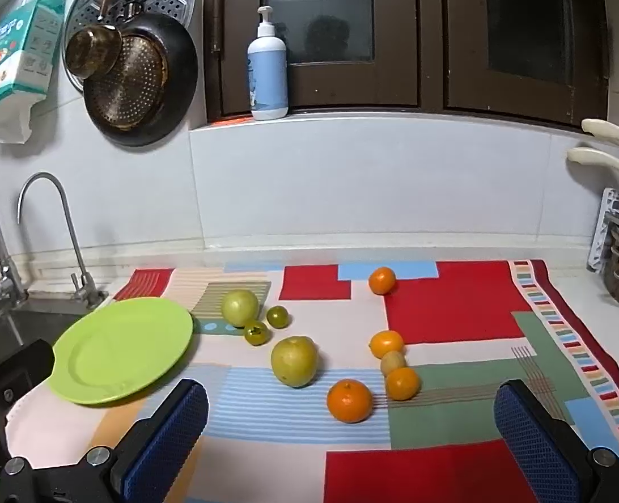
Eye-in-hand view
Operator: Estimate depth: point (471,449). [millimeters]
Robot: around 244 mm
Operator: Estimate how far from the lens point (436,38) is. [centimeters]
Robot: around 48.4 cm
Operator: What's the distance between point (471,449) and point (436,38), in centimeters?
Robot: around 59.4 cm
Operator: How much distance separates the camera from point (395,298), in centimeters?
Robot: around 48.5 cm
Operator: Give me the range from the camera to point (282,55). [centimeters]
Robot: around 48.0 cm
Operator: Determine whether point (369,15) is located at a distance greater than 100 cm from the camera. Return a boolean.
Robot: false
